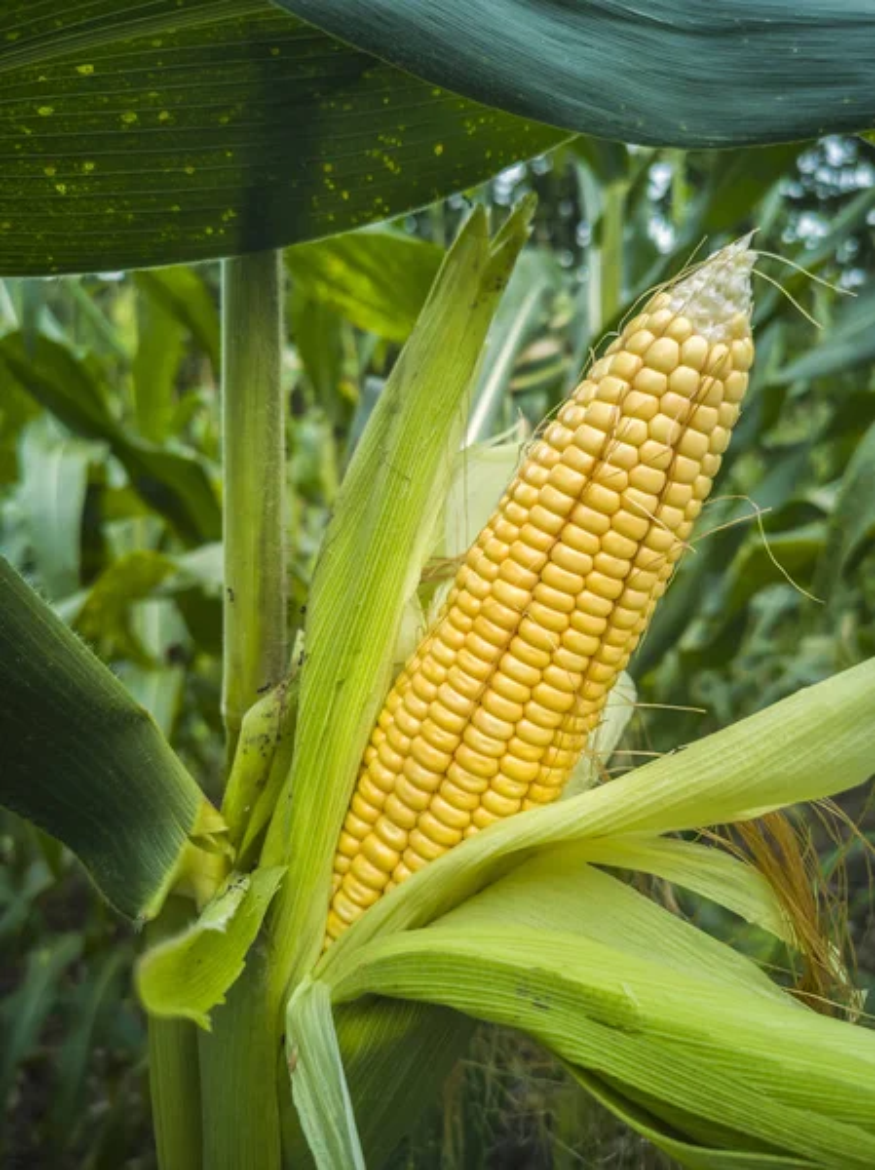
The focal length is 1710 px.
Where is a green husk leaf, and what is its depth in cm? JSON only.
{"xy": [377, 572], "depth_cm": 40.6}
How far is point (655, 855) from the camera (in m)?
0.409
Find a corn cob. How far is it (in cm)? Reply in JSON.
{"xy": [556, 591], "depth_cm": 39.4}
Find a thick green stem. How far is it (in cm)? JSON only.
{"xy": [254, 482], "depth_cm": 42.3}
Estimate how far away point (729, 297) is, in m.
0.382
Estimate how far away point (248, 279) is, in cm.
41.8
